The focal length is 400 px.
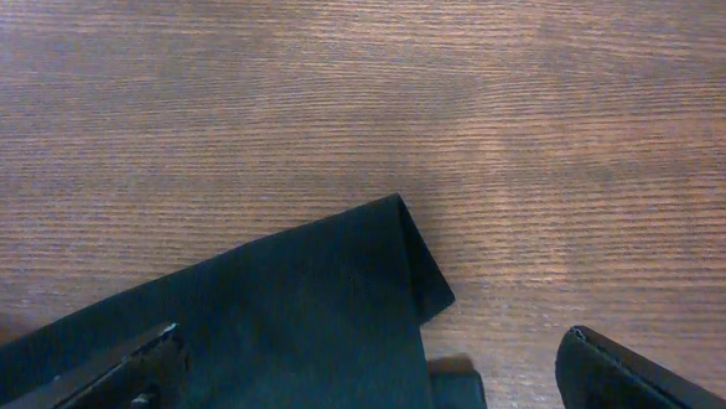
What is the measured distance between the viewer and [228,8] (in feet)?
0.622

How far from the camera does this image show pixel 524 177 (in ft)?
0.528

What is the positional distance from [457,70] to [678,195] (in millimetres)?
102

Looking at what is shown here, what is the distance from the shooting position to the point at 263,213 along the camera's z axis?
6.45 inches

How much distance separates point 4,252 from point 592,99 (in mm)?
252

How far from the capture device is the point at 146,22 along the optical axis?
190mm

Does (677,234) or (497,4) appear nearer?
(677,234)

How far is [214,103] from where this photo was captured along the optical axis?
0.177m

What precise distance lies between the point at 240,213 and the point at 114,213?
53 mm

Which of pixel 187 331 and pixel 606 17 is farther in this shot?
pixel 606 17

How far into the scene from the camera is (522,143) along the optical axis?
0.164 metres

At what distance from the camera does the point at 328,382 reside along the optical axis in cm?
14.4

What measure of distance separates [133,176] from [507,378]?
0.554 feet

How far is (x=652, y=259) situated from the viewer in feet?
0.492

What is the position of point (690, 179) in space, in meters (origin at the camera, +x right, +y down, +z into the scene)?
(0.132, -0.010, 0.157)

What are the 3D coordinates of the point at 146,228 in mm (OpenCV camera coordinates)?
(-88, 10, 165)

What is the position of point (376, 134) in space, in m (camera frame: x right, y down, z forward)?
(0.006, -0.030, 0.169)

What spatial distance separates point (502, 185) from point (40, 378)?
183 mm

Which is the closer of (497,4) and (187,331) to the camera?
(187,331)

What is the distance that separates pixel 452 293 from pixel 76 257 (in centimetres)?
15.0

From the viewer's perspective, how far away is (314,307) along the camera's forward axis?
0.148m
